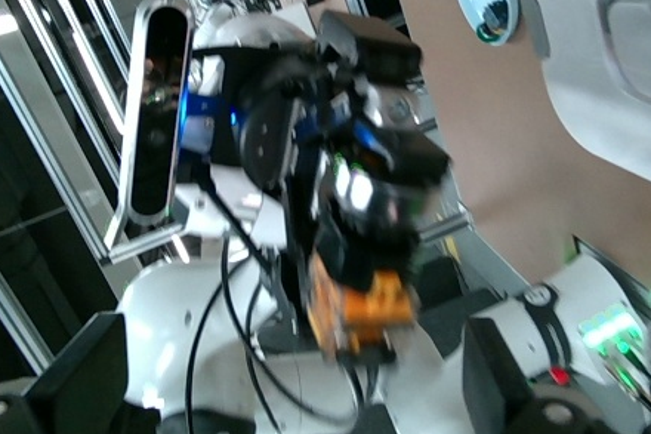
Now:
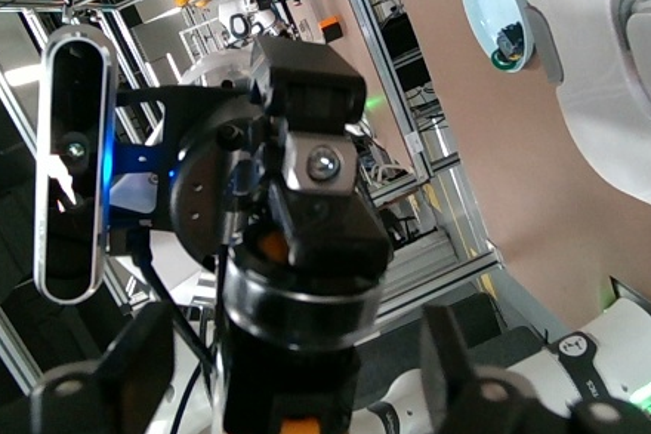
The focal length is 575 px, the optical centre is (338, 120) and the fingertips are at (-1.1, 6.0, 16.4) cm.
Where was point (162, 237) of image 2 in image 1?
[219, 171]
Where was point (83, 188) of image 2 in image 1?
[164, 128]
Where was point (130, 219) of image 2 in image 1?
[193, 156]
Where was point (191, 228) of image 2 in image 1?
[257, 162]
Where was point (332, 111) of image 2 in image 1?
[398, 71]
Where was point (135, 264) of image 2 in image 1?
[202, 191]
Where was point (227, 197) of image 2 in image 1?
[299, 136]
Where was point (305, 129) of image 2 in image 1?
[381, 83]
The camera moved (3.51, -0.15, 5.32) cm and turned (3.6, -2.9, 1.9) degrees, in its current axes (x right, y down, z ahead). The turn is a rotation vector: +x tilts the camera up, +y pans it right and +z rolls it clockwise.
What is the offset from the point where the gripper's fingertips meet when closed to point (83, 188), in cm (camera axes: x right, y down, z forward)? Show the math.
Match in image 1: (164, 128)
Lens distortion: small
Corrected for the turn = (164, 128) rotated by (-3.6, 2.9, -1.9) degrees = (196, 169)
Disparity in x = 196 − 83 = 113 px
Pixels from centre = 196 − 338 = -142 px
Depth = (focal length × move right − pixels from centre × move ahead) ÷ disparity = (575 × 3.51 − (-142) × 5.32) ÷ 113 = (2018.25 − (-755.44)) ÷ 113 = 2773.69 ÷ 113 = 24.5 cm
Right of the camera = (x − centre x) × depth ÷ focal length = (83 − 338) × 24.5 ÷ 575 = -10.9 cm
Down from the camera = (y − centre y) × depth ÷ focal length = (188 − 120) × 24.5 ÷ 575 = 2.9 cm
Offset = (right, down, depth) − fingertips = (-10.9, 2.9, 24.5) − (-1.1, 6.0, 16.4) = (-9.8, -3.1, 8.1) cm
Would closing now pinch that exact spot? no
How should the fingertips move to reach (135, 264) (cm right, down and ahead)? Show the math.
Match in image 1: (202, 191)
Lens distortion: small
Corrected for the turn = (202, 191) rotated by (-3.6, 2.9, -1.9) degrees = (234, 231)
Disparity in x = 234 − 135 = 99 px
Pixels from centre = 234 − 338 = -104 px
Depth = (focal length × move right − pixels from centre × move ahead) ÷ disparity = (575 × 3.51 − (-104) × 5.32) ÷ 99 = (2018.25 − (-553.28)) ÷ 99 = 2571.53 ÷ 99 = 26.0 cm
Right of the camera = (x − centre x) × depth ÷ focal length = (135 − 338) × 26.0 ÷ 575 = -9.2 cm
Down from the camera = (y − centre y) × depth ÷ focal length = (264 − 120) × 26.0 ÷ 575 = 6.5 cm
Offset = (right, down, depth) − fingertips = (-9.2, 6.5, 26.0) − (-1.1, 6.0, 16.4) = (-8.1, 0.5, 9.6) cm
Would closing now pinch that exact spot? no
